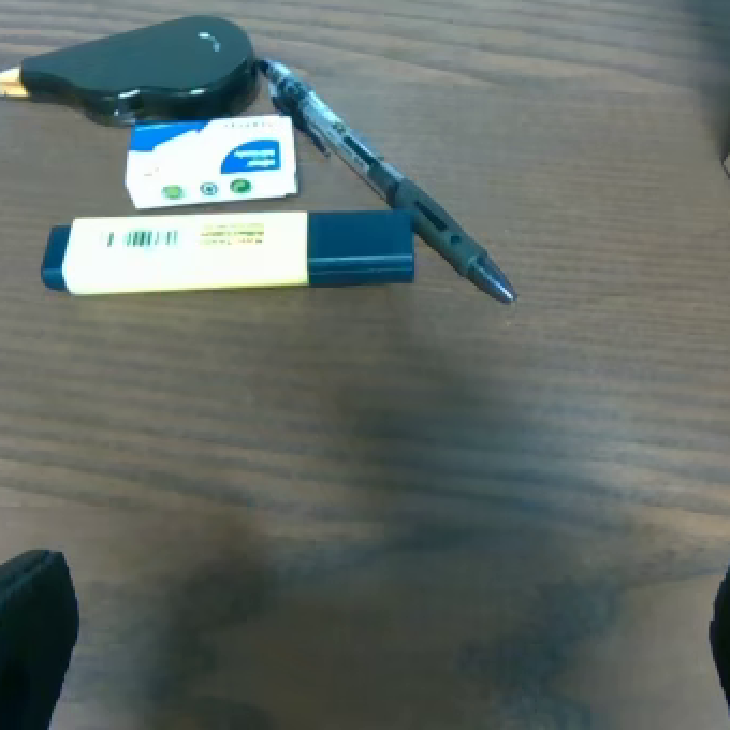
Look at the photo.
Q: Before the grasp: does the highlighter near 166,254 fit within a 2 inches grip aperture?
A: Yes
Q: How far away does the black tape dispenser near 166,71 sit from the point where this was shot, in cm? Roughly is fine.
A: 25 centimeters
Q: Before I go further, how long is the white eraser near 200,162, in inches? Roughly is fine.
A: 2 inches
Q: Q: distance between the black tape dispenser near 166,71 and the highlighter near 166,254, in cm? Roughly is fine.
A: 8 centimeters
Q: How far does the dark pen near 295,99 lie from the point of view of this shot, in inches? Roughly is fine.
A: 10 inches
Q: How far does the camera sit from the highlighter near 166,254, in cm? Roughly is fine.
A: 21 centimeters
